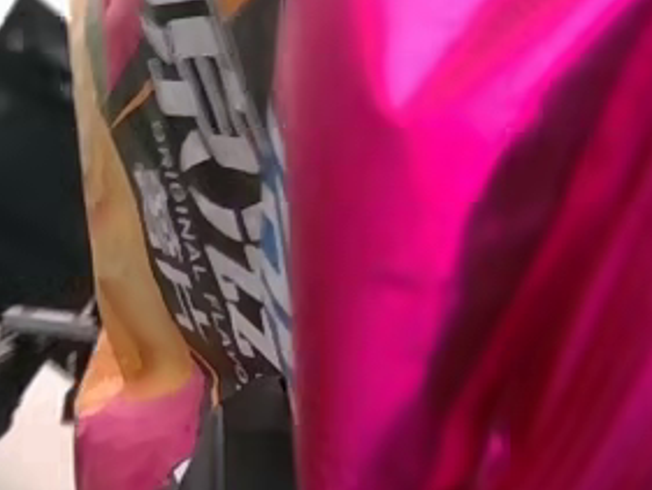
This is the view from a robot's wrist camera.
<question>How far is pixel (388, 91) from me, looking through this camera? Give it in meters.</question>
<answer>0.065 m.</answer>
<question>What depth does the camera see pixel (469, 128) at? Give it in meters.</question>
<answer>0.068 m.</answer>
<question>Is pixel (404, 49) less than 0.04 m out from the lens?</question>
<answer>Nope.</answer>
